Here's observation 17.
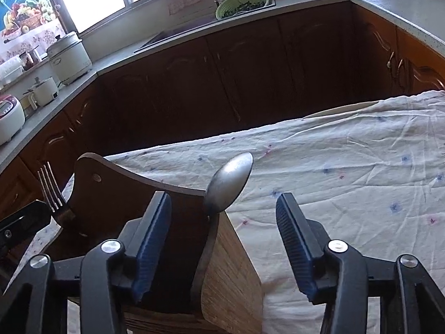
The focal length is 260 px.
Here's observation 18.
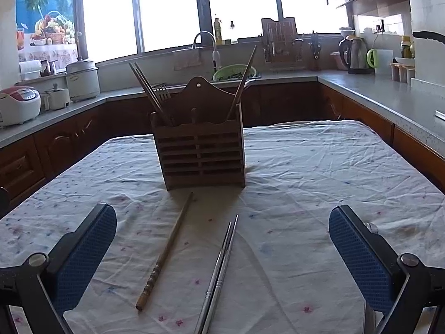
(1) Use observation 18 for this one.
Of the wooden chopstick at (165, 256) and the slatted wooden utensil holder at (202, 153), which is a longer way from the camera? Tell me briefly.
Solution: Probably the slatted wooden utensil holder.
